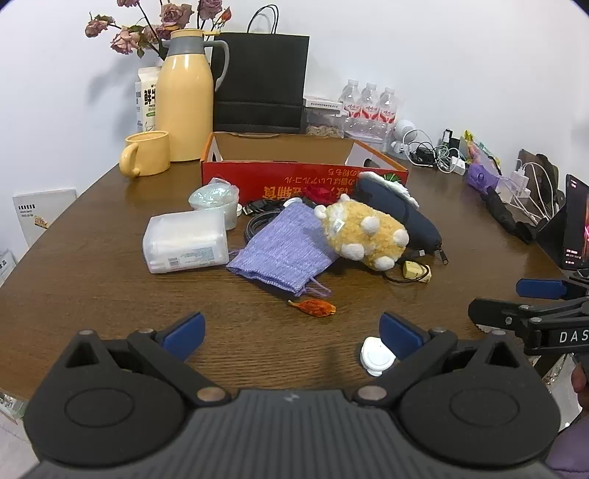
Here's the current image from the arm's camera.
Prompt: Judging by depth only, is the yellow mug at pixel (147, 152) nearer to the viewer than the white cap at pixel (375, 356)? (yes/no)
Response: No.

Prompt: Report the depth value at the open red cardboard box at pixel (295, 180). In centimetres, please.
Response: Looks like 38.7 centimetres.

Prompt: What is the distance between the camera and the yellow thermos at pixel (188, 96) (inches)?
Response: Estimated at 19.4 inches.

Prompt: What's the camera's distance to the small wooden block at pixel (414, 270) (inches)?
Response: About 11.4 inches.

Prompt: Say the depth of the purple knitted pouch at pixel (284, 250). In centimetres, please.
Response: Somewhere near 27.5 centimetres.

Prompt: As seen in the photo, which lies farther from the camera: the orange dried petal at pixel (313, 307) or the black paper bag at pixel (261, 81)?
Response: I'd go with the black paper bag.

